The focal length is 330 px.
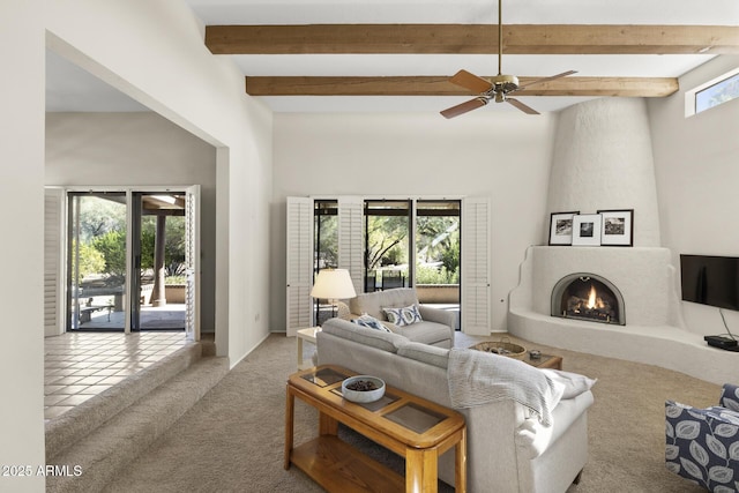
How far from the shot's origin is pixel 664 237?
4570mm

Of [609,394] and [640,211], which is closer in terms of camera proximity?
[609,394]

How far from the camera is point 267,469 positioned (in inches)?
87.6

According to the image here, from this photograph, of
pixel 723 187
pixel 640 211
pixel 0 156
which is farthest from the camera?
pixel 640 211

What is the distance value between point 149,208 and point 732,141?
7.38m

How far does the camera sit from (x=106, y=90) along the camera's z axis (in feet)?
13.3

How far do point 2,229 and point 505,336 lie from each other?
18.5 feet

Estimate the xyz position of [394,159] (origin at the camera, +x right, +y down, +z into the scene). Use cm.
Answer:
(43, -148, 567)

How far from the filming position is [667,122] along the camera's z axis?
4.54 metres

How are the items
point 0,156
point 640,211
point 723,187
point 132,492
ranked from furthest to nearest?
point 640,211
point 723,187
point 132,492
point 0,156

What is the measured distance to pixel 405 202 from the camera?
5.68 meters

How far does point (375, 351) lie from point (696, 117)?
5.00 m

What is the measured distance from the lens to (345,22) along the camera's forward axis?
10.8 ft

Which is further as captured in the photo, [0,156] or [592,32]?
[592,32]

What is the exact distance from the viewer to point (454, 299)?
5.89 meters

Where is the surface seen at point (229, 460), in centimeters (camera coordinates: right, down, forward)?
(-98, 150, 232)

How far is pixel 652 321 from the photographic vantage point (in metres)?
4.46

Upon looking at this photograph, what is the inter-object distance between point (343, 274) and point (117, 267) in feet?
11.7

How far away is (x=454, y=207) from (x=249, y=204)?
3.32m

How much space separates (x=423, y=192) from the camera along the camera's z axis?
5.68m

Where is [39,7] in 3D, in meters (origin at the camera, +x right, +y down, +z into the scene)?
(-1.65, -1.20, 1.66)

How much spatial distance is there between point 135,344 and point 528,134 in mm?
6562

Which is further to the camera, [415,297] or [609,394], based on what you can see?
[415,297]
